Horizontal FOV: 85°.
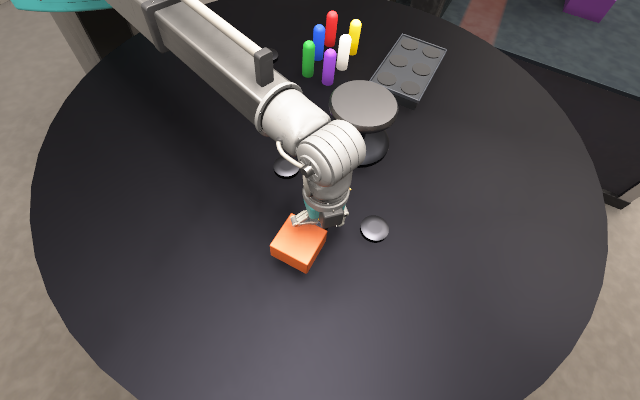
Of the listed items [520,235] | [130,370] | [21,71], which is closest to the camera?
[130,370]

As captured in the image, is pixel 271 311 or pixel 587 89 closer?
pixel 271 311

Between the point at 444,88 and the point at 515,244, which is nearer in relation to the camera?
the point at 515,244

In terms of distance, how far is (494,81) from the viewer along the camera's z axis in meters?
0.906

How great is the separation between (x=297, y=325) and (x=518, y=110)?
728mm

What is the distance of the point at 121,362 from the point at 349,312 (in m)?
0.342

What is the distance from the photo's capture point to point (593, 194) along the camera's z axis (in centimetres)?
73.0

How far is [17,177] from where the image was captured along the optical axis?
1.532 metres

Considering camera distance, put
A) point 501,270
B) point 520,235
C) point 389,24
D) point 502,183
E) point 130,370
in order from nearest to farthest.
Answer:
point 130,370 < point 501,270 < point 520,235 < point 502,183 < point 389,24

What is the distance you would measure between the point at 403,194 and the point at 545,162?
1.125 ft

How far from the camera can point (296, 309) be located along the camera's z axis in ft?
1.844

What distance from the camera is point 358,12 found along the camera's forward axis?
1.033 metres

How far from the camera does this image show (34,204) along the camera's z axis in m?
0.628

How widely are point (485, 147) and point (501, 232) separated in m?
0.213

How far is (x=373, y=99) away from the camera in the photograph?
674 millimetres

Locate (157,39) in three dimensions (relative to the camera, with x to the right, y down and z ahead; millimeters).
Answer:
(-264, -260, 570)

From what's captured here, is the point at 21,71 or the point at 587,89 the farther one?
the point at 21,71

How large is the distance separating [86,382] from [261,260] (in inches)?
38.68

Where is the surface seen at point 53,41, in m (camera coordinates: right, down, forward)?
(-1.541, -0.916, 2.030)

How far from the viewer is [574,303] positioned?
60.0 centimetres

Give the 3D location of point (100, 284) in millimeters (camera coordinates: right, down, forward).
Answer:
(-351, 135, 561)

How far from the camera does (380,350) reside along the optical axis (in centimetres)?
53.8

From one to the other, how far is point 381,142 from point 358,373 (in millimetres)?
443
